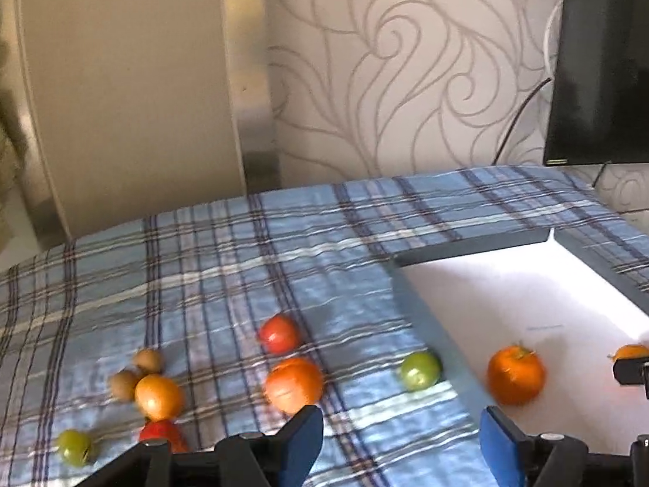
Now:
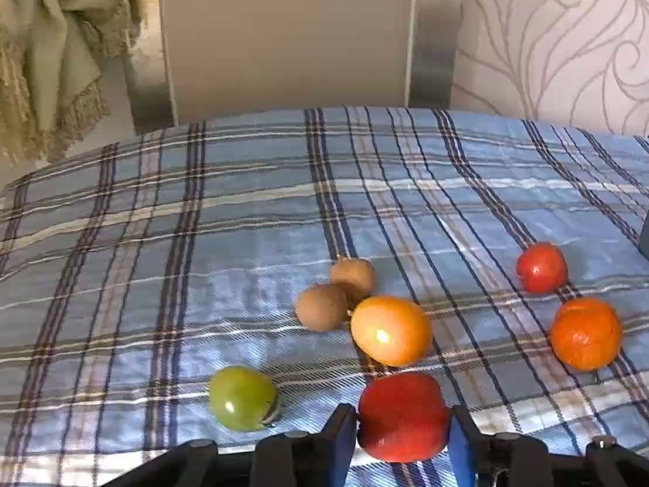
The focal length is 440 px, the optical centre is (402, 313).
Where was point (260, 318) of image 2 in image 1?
[96, 395]
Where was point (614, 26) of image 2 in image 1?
[440, 63]
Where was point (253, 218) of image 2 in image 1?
[103, 319]
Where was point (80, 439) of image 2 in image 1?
[0, 480]
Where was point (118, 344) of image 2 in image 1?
[21, 419]
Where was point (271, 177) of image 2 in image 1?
[119, 282]
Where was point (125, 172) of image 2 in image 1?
[25, 288]
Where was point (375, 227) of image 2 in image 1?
[179, 316]
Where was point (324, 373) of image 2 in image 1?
[126, 428]
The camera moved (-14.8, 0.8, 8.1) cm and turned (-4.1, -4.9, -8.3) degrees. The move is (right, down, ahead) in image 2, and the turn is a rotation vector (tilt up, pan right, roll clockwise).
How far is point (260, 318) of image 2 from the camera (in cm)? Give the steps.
Same point in image 1: (96, 395)
Lens distortion: too large to triangulate
Depth ≈ 22.5 cm
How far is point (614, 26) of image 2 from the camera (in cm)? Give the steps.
Same point in image 1: (440, 63)
Lens distortion: too large to triangulate
Depth ≈ 50.3 cm
